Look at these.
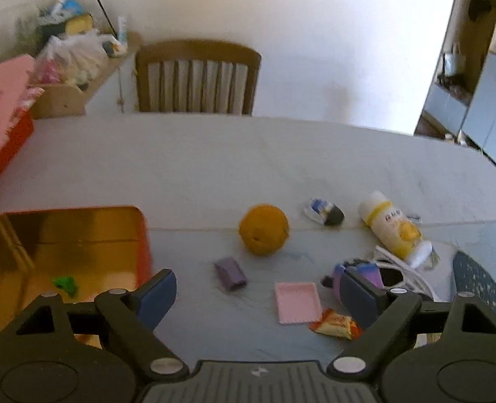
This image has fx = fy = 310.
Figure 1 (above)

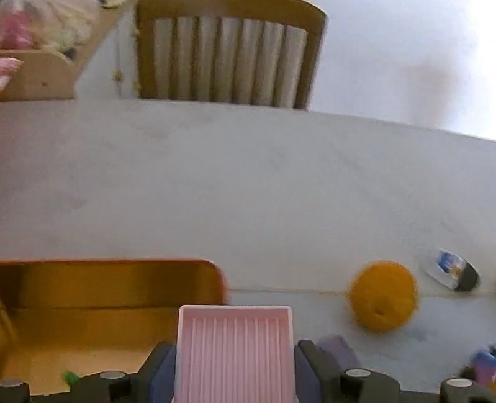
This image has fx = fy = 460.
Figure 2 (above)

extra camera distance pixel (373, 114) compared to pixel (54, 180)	34 inches.
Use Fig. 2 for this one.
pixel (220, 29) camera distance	43 inches.
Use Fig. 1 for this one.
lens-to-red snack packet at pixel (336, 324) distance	11 inches.
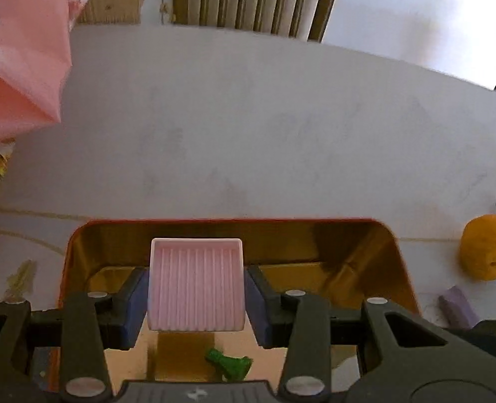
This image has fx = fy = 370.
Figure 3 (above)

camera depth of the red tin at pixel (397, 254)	8 inches.
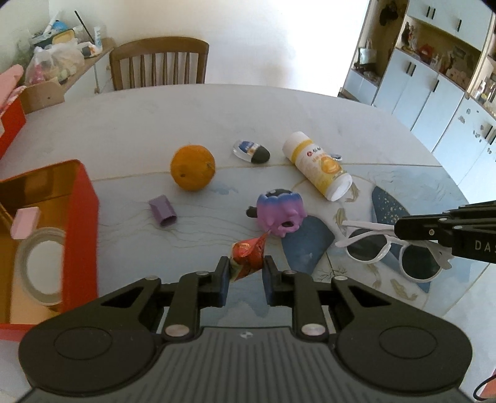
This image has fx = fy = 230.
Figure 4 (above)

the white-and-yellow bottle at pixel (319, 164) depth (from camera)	11 inches.
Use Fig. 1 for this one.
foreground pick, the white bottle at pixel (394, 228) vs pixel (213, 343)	Pixel (213, 343).
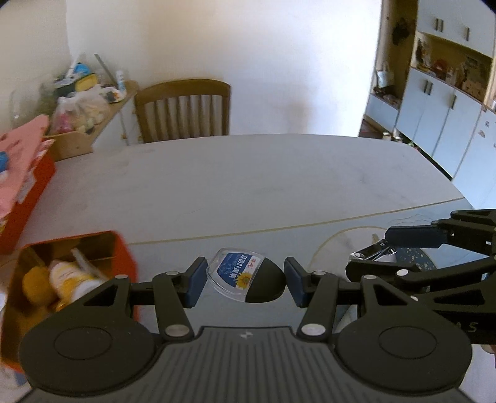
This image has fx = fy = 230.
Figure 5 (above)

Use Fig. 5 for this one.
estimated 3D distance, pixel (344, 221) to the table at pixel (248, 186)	7 inches.
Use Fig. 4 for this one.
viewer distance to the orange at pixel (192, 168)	10 inches.
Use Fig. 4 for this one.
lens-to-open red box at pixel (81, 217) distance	7 inches.
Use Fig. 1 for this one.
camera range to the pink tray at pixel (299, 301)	12 inches.
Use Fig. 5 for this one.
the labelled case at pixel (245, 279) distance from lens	6 inches.
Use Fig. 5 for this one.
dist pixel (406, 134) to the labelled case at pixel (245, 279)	108 inches.
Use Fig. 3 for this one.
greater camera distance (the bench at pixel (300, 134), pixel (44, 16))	The bench at pixel (300, 134).
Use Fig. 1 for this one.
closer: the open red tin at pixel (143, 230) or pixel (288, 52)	The open red tin at pixel (143, 230).
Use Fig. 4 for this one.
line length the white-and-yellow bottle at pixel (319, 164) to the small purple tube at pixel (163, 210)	8 inches.
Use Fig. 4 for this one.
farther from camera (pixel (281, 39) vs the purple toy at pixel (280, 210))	Pixel (281, 39).
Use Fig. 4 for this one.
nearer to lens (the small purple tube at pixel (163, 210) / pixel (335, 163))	The small purple tube at pixel (163, 210).
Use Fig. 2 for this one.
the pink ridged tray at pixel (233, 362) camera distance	6 inches.
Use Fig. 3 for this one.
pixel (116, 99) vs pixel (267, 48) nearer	Pixel (116, 99).
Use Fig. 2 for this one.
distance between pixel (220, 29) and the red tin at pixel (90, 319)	37 inches.
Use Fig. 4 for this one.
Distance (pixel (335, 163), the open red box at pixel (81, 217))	12 inches.
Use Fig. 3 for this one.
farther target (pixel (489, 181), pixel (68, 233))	Pixel (489, 181).
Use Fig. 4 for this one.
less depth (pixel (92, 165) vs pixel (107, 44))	Pixel (92, 165).
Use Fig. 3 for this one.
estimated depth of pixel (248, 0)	37 inches.
